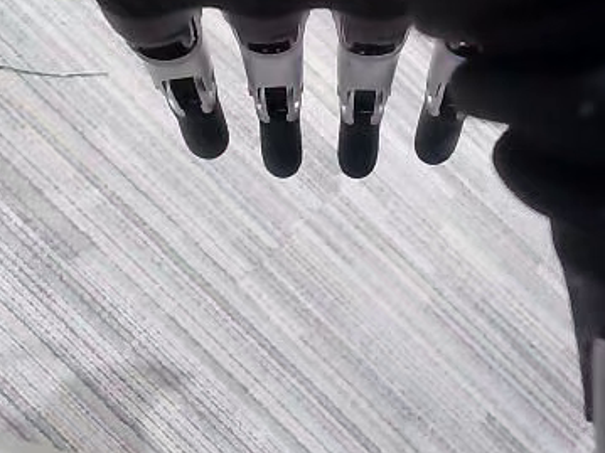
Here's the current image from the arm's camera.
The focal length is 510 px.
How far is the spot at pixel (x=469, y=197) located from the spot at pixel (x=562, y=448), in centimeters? 36.3cm
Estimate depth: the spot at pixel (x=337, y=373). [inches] 21.7in
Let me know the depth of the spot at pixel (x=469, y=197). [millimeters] 752mm
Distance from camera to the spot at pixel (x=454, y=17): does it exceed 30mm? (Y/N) Y
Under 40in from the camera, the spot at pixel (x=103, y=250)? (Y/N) Y
